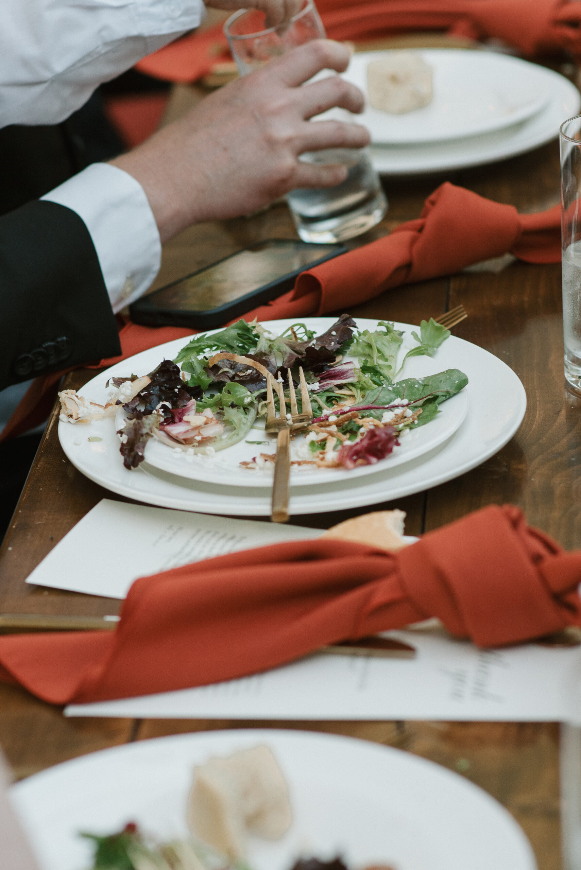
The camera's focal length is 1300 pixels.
Comparing the surface at (459, 573) and the black phone case, the smaller distance from the camera belongs to the surface at (459, 573).
The white menu card at pixel (146, 545) lies at roughly 66.6 centimeters from the camera.
Between the white plate in background at pixel (457, 96) and the white menu card at pixel (146, 545), the distance is 66.9 centimeters.
The distance between the lens and the white plate in background at pixel (457, 96) is 117.9 centimeters.
Of the white charger plate at pixel (319, 499) and the white shirt cuff at pixel (116, 228), nearest the camera position is the white charger plate.
From the white shirt cuff at pixel (116, 228) to the gold fork at pixel (284, 437) it is 28.4 centimeters.
The z-distance from the camera to the gold fork at pixel (284, 437) is 69.7 centimeters.
The surface at (228, 716) is at a depth of 57.6 centimeters.
